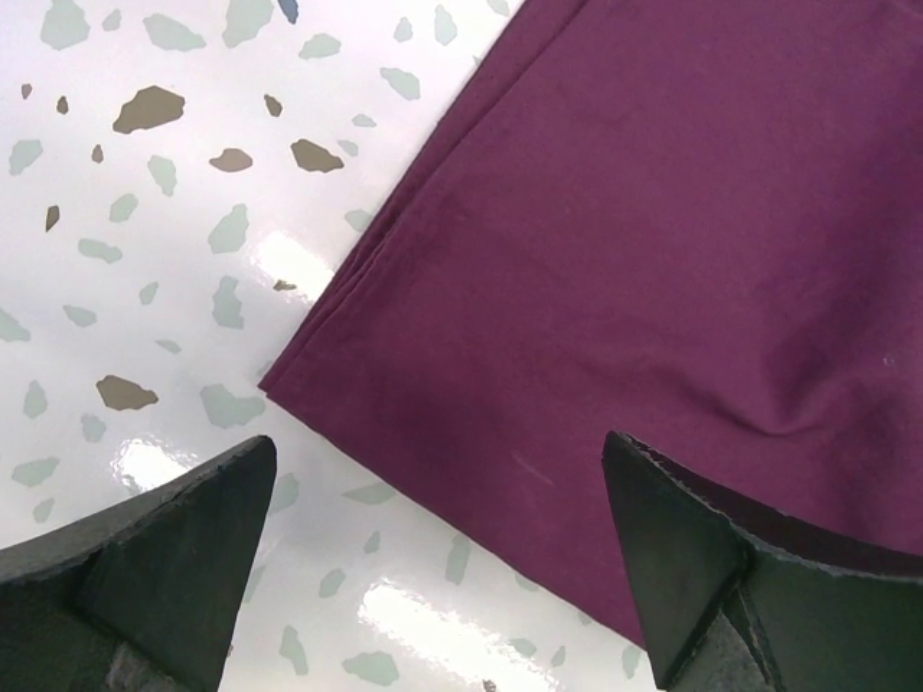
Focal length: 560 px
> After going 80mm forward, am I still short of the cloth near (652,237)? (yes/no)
Yes.
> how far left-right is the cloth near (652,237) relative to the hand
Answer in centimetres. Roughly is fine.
Maybe 8cm to the right.
